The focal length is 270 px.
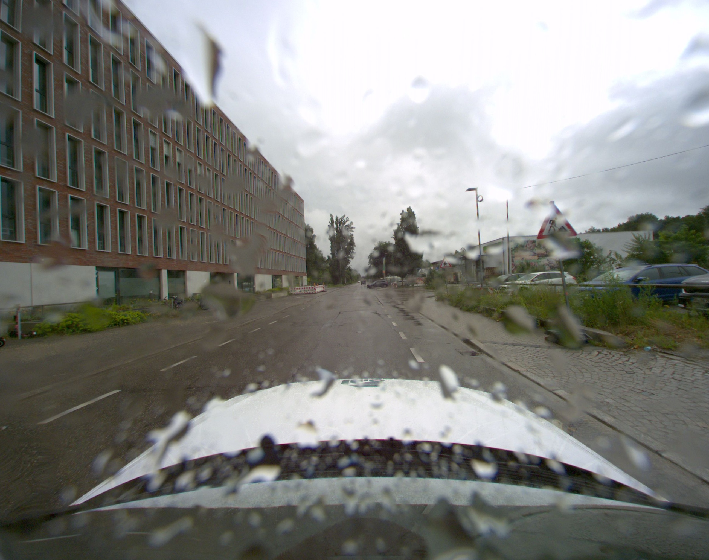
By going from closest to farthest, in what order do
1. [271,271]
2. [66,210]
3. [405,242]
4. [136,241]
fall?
[66,210] → [136,241] → [271,271] → [405,242]

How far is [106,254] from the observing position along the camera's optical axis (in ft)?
54.7

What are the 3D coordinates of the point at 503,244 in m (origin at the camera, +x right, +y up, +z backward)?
(3.21, 0.75, -5.89)

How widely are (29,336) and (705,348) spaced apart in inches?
727

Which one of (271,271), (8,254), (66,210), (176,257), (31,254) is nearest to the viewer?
(8,254)

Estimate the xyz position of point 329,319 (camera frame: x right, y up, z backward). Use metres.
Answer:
(-1.27, -1.74, -11.30)

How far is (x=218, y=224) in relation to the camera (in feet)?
95.0

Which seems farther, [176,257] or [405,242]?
[405,242]

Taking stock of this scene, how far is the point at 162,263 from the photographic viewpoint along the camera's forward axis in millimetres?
20979

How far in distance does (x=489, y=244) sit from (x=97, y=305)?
5662 centimetres

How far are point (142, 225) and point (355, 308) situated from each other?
17136 millimetres

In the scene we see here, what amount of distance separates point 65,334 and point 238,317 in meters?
6.50

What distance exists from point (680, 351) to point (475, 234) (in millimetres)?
13093

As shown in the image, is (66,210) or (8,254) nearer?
(8,254)

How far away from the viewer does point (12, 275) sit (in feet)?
40.4

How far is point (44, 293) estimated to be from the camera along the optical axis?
13.5 m

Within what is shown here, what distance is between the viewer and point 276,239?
45.7 metres

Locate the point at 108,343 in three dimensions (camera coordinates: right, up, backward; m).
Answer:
(-7.78, -2.00, -8.22)

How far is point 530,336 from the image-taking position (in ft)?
21.1

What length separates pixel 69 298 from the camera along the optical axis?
14576mm

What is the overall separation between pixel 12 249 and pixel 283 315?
12.6 m

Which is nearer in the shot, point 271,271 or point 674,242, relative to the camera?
point 674,242

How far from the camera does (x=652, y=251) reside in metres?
25.4
